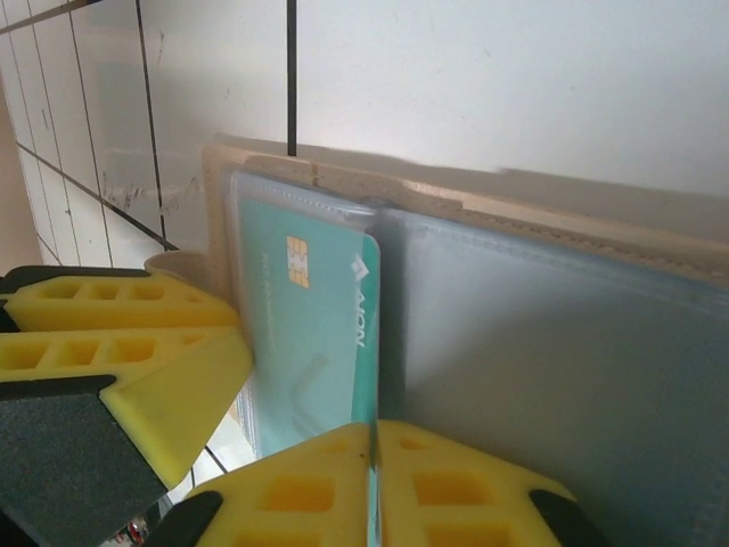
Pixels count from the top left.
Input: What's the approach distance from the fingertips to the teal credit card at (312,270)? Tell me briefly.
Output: Roughly 2.4 centimeters.
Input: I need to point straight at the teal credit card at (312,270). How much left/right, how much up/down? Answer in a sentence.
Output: Slide 1.4 centimeters left and 2.8 centimeters up.
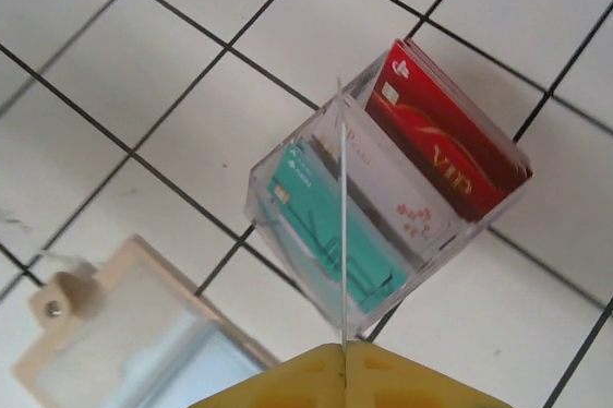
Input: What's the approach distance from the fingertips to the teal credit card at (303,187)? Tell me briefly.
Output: Roughly 14.3 centimeters.
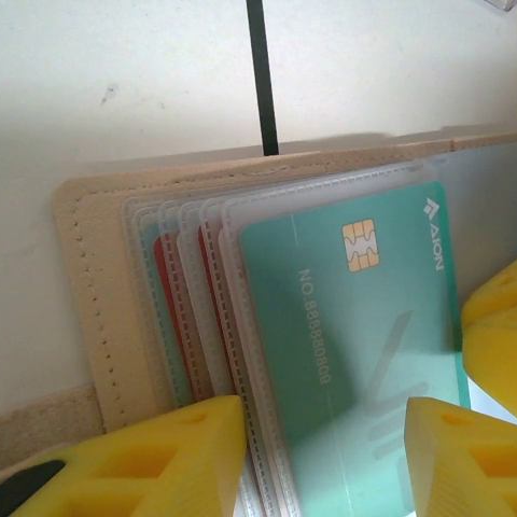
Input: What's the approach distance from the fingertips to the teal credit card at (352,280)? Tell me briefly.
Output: Roughly 1.6 centimeters.
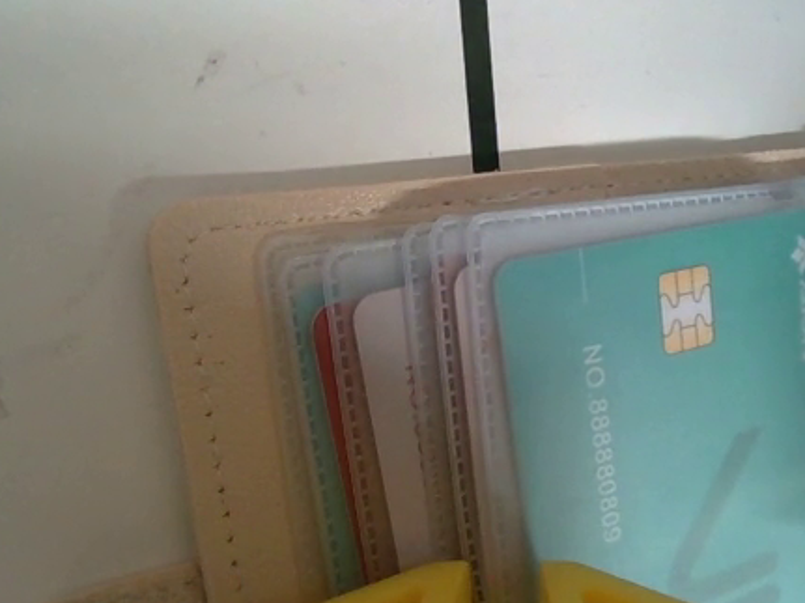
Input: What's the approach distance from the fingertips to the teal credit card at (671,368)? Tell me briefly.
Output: Roughly 2.2 centimeters.
